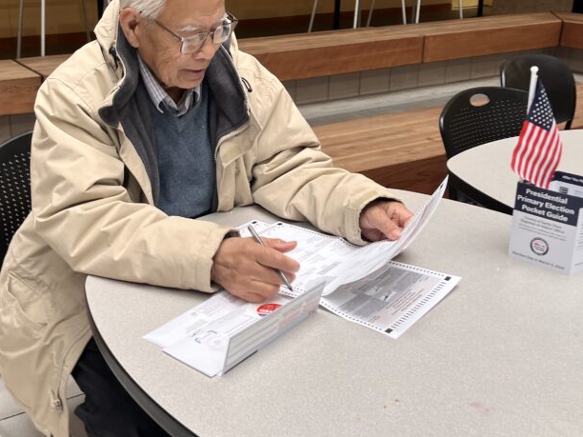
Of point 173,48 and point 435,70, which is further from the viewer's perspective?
point 435,70

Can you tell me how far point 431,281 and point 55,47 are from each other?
6.76 metres

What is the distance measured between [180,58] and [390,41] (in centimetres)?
397

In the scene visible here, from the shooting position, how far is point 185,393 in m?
1.04

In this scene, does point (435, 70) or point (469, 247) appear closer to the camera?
point (469, 247)

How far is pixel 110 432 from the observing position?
1.50m

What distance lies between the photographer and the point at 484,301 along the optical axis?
1.33 metres

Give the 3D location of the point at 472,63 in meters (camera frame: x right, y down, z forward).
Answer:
(1.48, -1.28, 6.05)

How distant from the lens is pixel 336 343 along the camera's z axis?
118 cm

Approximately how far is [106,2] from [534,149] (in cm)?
441

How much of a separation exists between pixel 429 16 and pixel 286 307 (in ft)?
31.8

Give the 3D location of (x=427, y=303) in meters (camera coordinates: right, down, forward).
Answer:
(0.23, 0.15, 1.30)

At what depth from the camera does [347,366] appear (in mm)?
1124

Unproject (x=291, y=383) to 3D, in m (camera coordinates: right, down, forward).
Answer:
(0.00, 0.24, 1.08)

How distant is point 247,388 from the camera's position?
1060mm

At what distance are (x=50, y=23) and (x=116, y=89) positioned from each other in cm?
651

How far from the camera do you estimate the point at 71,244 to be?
133 centimetres

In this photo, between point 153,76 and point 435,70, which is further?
point 435,70

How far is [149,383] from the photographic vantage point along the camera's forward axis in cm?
106

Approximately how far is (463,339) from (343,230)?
397mm

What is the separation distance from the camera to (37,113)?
1432 mm
